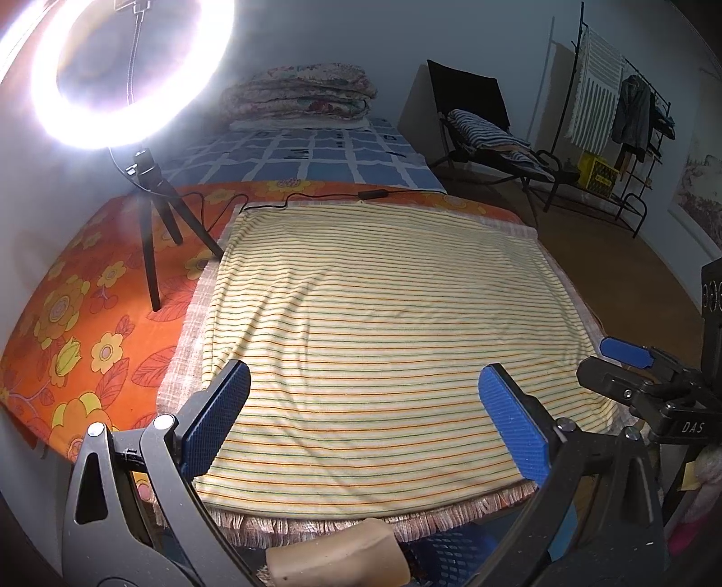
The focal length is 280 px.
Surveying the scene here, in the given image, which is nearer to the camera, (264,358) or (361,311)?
(264,358)

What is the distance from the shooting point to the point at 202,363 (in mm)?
253

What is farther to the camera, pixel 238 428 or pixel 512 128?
pixel 512 128

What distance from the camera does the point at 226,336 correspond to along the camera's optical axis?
282 mm

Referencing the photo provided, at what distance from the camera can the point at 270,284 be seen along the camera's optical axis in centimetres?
34.8

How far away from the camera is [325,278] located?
367mm

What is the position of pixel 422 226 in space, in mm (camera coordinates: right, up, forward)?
(111, 108, 492)

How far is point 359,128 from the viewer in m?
1.219

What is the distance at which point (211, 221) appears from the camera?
1.528 feet

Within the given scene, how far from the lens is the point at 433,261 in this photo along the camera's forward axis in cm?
42.4

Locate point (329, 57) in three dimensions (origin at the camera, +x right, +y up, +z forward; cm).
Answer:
(-19.4, 139.0, 127.1)

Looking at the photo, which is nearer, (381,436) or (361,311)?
(381,436)

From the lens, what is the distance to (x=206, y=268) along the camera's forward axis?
359mm

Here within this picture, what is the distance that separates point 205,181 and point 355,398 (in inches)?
28.09

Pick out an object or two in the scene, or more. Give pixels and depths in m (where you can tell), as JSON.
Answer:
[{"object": "small tripod", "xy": [145, 218], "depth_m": 0.264}, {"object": "orange floral sheet", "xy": [81, 316]}, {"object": "striped yellow cloth", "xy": [384, 325], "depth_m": 0.324}, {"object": "folding chair", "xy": [472, 93], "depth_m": 1.349}]

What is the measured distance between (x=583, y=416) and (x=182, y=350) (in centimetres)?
50.7

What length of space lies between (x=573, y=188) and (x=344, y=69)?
2.210 metres

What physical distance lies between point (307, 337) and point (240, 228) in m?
0.248
